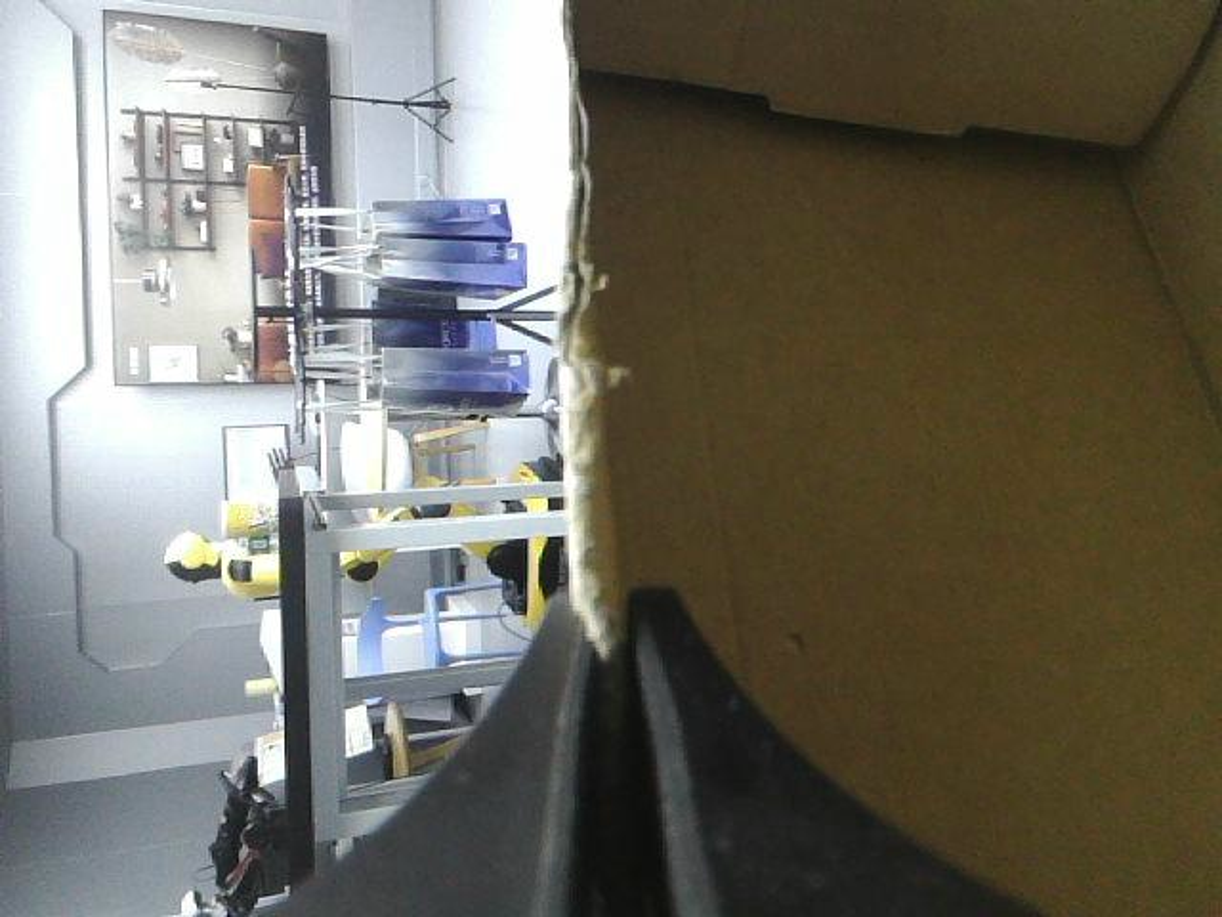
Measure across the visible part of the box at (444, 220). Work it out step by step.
Actual size ≈ 34.8 cm
Opposite edges: (375, 220), (508, 220)
Apparent size = 508 − 375 = 133 px
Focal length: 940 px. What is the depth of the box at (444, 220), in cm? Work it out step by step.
Distance = focal length × actual size ÷ apparent size = 940 × 34.8 ÷ 133 = 246.0 cm
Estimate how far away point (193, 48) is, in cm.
559.6
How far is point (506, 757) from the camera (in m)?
0.080
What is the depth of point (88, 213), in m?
5.519
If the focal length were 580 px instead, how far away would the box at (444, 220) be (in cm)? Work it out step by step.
Distance = focal length × actual size ÷ apparent size = 580 × 34.8 ÷ 133 = 151.8 cm
